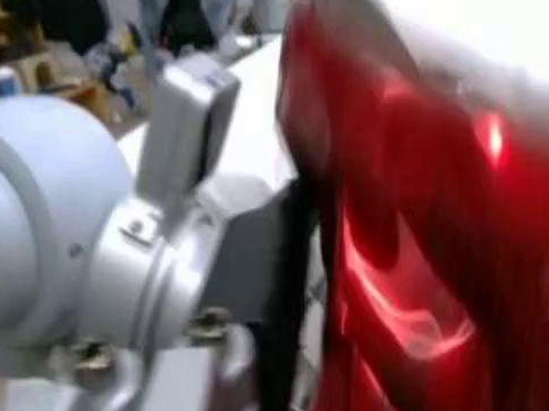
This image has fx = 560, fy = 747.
(1) Does pixel (x=7, y=166) fall at a range of less than 5.2in from the camera? Reply YES or NO.
Solution: NO.
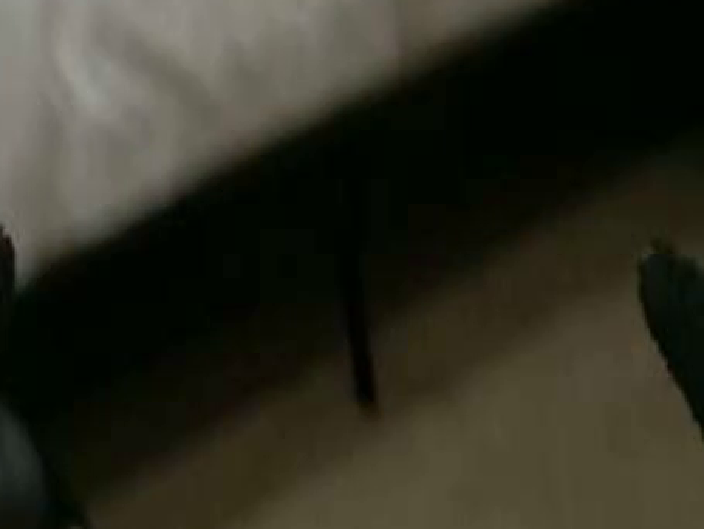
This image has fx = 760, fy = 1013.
(2) Does pixel (x=594, y=406) fall at a range of less than 50in from the camera? Reply YES or NO.
Solution: YES.
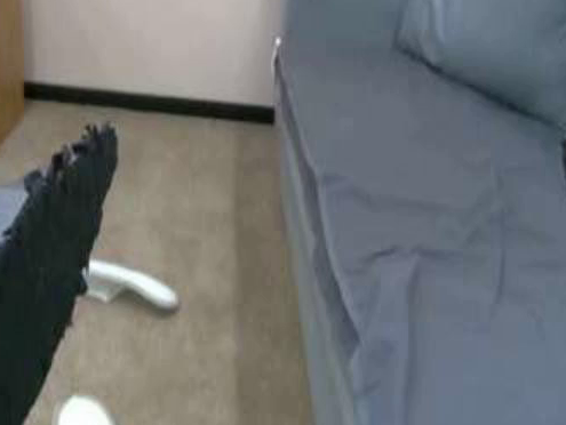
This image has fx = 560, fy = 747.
(3) Does pixel (x=531, y=128) fall at a range of less than 80in from the camera? Reply YES or NO.
Solution: YES.
